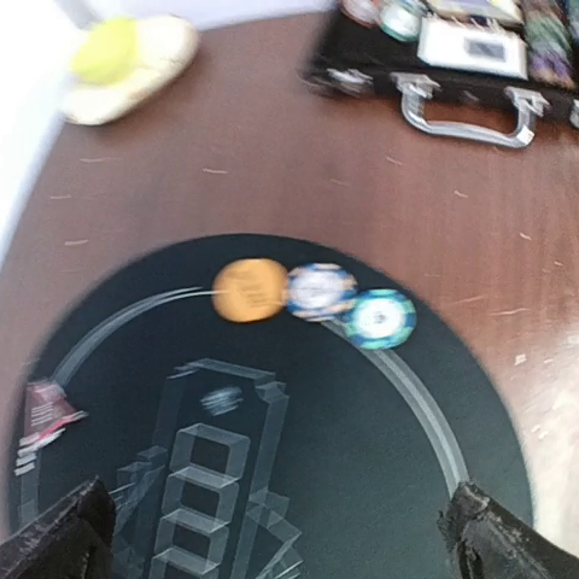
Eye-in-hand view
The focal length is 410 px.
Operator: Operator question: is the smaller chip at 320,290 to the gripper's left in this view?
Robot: nope
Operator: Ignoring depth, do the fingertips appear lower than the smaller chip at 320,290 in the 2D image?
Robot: Yep.
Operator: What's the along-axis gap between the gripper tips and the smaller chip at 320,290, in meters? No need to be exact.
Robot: The smaller chip at 320,290: 0.20m.
